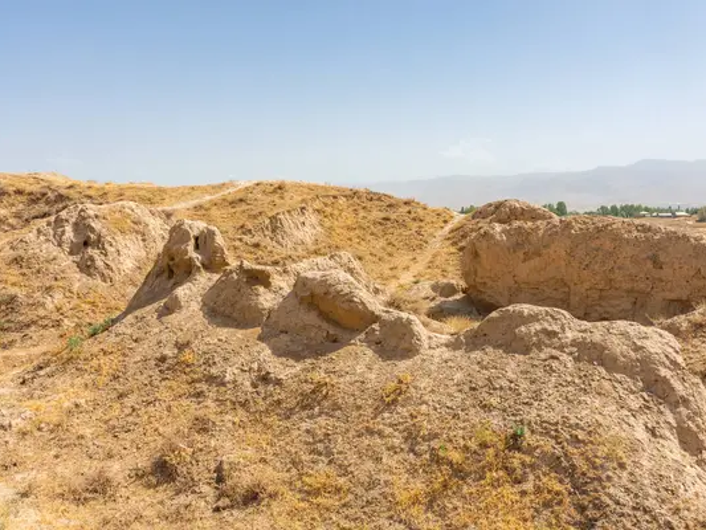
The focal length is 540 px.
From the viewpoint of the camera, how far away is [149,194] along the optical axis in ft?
117

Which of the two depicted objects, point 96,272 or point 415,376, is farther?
point 96,272

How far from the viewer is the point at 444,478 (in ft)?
25.1

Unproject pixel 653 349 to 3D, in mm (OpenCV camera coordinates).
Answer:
(4864, 1361, 8634)

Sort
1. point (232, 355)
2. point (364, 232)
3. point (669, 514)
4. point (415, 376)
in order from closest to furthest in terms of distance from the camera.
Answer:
point (669, 514) → point (415, 376) → point (232, 355) → point (364, 232)

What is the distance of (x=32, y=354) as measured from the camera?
674 inches

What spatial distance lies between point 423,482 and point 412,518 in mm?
580

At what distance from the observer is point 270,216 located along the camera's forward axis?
97.8 feet

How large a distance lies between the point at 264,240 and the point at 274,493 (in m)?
21.0

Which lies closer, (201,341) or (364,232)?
(201,341)

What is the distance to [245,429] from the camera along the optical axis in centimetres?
960

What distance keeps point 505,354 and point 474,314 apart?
9.79 m

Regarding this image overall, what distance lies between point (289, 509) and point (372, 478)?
1272 millimetres

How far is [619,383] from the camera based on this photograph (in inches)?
328

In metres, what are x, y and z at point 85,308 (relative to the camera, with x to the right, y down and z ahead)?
(-9.73, 1.57, 19.87)

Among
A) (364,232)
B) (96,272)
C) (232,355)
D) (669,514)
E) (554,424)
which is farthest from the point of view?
(364,232)

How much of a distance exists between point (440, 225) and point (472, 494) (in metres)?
30.5

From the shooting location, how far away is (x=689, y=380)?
8.53 meters

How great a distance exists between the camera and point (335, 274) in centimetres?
1179

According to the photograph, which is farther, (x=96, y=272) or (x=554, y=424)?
(x=96, y=272)

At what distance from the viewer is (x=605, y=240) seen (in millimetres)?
16511

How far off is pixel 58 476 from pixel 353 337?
5674 millimetres

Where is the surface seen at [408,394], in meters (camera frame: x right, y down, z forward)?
(0.95, 2.20, 9.19)
